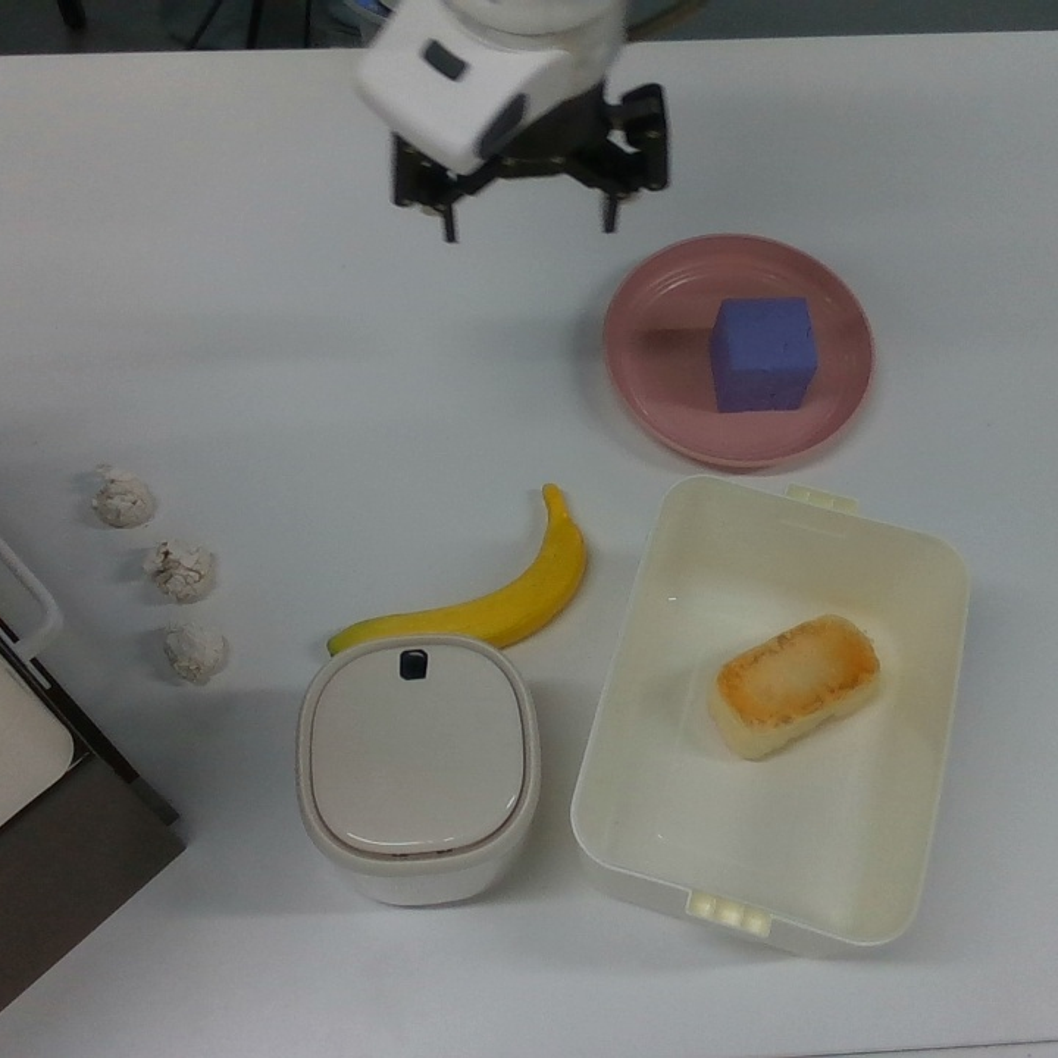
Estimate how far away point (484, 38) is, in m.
0.557
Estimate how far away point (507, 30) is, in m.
0.547
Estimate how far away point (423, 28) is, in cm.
56.4
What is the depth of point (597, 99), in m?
0.629
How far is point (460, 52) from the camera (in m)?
0.559
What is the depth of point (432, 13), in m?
0.563
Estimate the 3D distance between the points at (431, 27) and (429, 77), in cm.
2.2
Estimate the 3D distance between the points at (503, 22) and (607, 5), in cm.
4.6
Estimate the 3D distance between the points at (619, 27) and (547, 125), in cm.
6.1
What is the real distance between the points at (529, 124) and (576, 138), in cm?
3.3
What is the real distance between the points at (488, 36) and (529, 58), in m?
0.020
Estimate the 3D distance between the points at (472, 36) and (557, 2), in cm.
4.2
